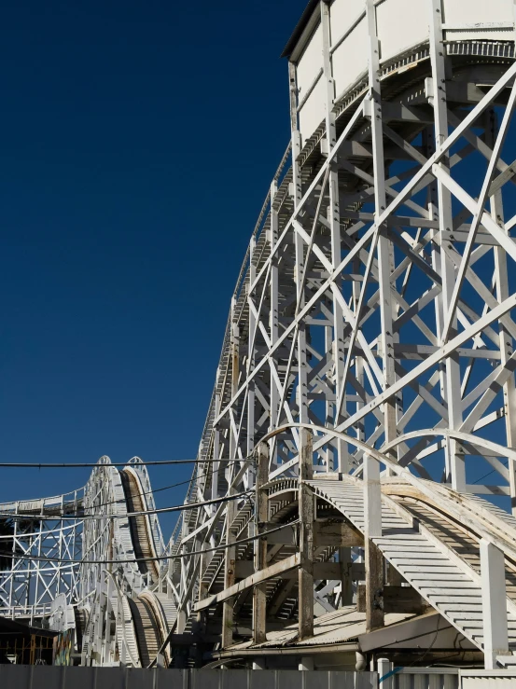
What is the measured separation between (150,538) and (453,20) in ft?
87.6

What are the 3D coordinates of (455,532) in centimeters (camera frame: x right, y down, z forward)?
(197, 188, 991)

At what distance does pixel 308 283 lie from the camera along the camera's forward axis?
1969 cm

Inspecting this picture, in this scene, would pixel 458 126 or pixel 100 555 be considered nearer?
pixel 458 126

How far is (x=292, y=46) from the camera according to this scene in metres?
18.8

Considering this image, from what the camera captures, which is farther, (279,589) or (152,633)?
(152,633)

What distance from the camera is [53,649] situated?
3062cm

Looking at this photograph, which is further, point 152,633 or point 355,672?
point 152,633

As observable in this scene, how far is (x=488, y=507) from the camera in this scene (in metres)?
10.2

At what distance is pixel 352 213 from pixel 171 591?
604 inches

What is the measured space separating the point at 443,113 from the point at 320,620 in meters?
7.00

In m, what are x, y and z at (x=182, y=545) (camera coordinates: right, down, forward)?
(-1.99, 5.30, 26.11)

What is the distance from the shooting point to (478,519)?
965cm

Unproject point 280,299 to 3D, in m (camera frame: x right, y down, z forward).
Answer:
(0.50, -1.00, 22.25)

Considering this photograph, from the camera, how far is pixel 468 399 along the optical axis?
13.1m

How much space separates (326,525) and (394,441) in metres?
1.47

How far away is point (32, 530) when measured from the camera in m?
56.1

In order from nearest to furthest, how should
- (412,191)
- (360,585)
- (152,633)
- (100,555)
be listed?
(360,585) < (412,191) < (152,633) < (100,555)

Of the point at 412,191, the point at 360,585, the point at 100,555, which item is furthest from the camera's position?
the point at 100,555

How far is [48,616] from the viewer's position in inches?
2018

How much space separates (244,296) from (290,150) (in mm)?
4612

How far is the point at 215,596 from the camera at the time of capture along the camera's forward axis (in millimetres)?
17000

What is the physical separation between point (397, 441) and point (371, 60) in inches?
235
